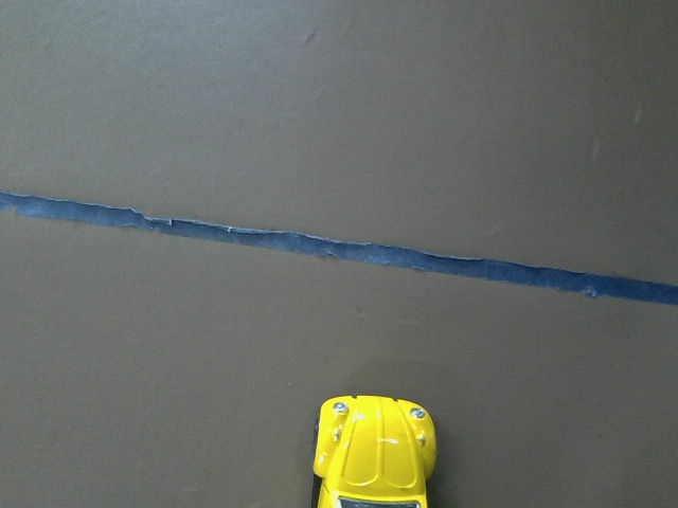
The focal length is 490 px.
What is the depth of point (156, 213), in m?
0.224
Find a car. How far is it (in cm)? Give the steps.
Location: (375, 439)
Edge pixels: (315, 451), (435, 451)
Size in pixels = 435 - 315 = 120 px
Physical size ≈ 4.8 cm
Distance from the camera = focal length · physical size / size in pixels = 490 · 4.8 / 120 = 19.6 cm
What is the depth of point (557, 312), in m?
0.232
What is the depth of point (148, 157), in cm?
22.9
